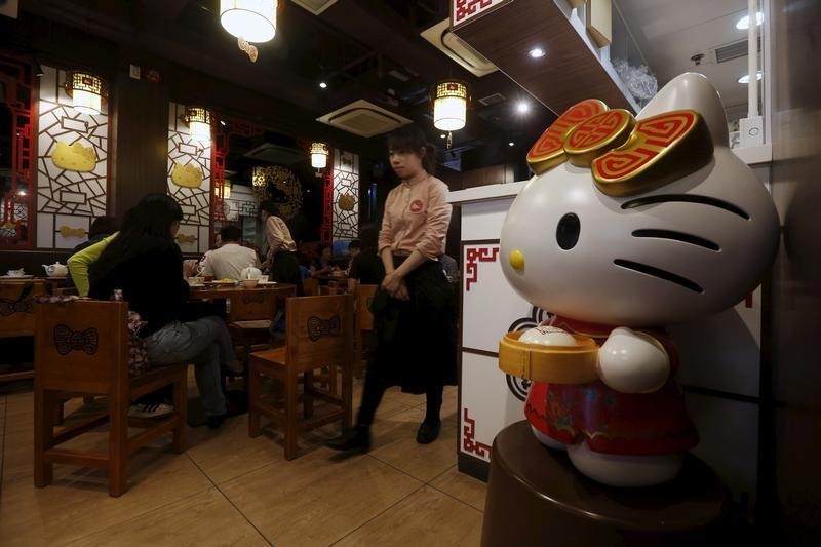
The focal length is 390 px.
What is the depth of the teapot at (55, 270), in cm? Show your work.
Endpoints: (44, 269), (67, 269)
True span ≈ 19.0 cm
Span in pixels = 67 − 44 = 23 px
Depth = focal length × true span / span in pixels = 390 × 19.0 / 23 = 322.2 cm
